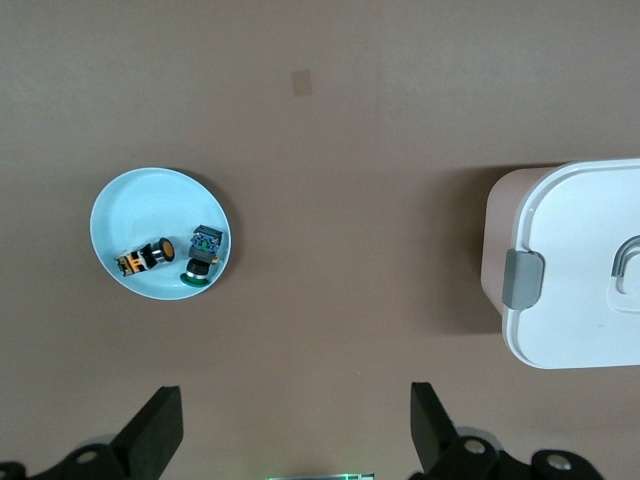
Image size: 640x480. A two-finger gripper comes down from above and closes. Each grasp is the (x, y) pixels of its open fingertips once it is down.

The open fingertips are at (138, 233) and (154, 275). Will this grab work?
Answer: Yes

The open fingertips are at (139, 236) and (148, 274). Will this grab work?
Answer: Yes

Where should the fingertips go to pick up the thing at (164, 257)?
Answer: [[139, 237], [155, 271]]

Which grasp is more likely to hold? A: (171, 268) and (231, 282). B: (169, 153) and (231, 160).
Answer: A

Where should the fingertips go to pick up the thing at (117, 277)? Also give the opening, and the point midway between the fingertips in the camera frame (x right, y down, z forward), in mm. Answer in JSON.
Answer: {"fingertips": [[181, 256], [213, 291]], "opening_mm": 66, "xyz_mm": [-177, 42, 543]}

